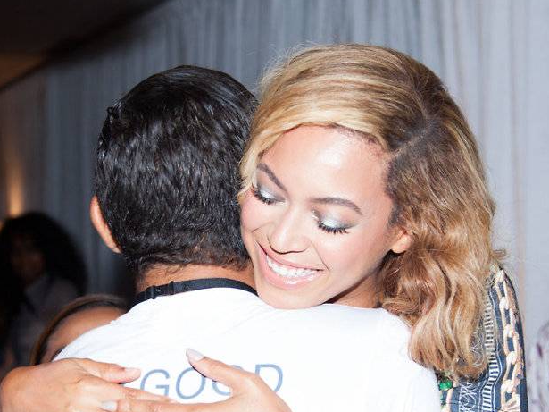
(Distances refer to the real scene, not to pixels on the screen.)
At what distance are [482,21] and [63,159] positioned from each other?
5039 millimetres

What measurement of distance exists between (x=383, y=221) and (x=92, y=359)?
1.52 ft

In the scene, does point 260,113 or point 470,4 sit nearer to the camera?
point 260,113

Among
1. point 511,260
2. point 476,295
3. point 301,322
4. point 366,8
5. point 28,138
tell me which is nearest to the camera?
point 301,322

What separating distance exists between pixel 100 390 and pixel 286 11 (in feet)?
13.9

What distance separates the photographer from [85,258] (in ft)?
26.5

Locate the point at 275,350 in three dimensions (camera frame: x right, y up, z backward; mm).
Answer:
(1, -181, -1285)

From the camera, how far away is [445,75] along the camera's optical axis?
4205mm

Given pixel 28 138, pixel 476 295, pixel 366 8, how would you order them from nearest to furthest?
pixel 476 295 → pixel 366 8 → pixel 28 138

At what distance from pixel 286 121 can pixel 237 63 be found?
4.48 m

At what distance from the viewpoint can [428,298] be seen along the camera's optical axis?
1.52m

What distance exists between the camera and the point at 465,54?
4.10 metres

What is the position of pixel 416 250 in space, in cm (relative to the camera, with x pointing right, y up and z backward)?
(22, -7, -158)

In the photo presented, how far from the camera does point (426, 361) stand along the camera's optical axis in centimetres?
136

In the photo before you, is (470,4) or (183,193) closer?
(183,193)

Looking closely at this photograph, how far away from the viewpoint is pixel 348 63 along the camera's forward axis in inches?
58.5

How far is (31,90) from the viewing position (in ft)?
29.8

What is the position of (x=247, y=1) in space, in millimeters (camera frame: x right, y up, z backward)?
(-146, 1117, -5749)

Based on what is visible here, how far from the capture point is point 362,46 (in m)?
1.54

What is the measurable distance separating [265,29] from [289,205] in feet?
13.8

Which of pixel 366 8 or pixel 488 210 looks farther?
pixel 366 8

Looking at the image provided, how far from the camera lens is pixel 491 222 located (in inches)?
63.5

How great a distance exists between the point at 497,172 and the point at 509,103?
26 centimetres
